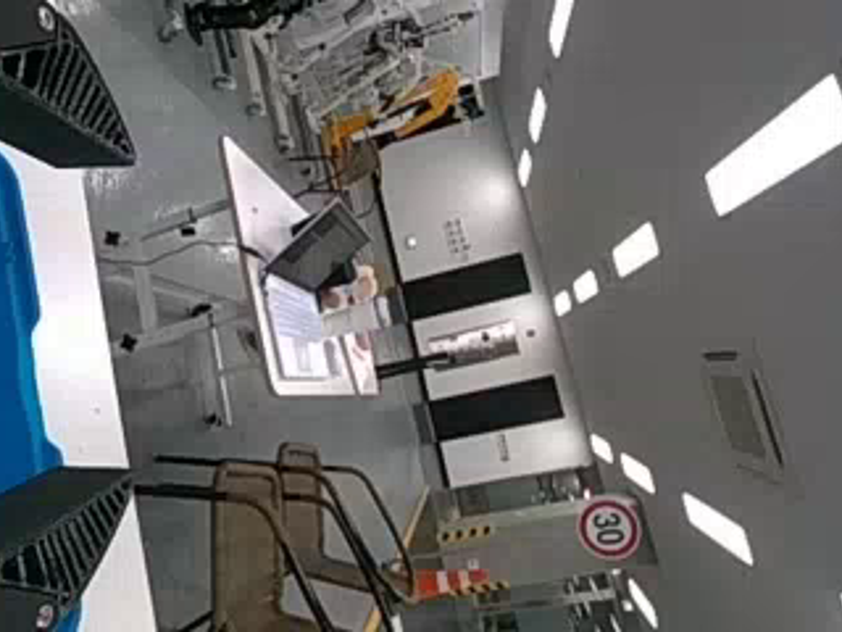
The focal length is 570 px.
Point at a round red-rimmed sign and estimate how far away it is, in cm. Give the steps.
Location: (609, 525)
Edge pixels: (580, 530), (640, 530)
Apparent size = 640 - 580 = 60 px
Real size ~ 45.5 cm
Depth = focal length * real size / apparent size = 570 * 45.5 / 60 = 432.2 cm
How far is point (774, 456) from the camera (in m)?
3.430
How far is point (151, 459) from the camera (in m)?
1.901
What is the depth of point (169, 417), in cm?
208.4
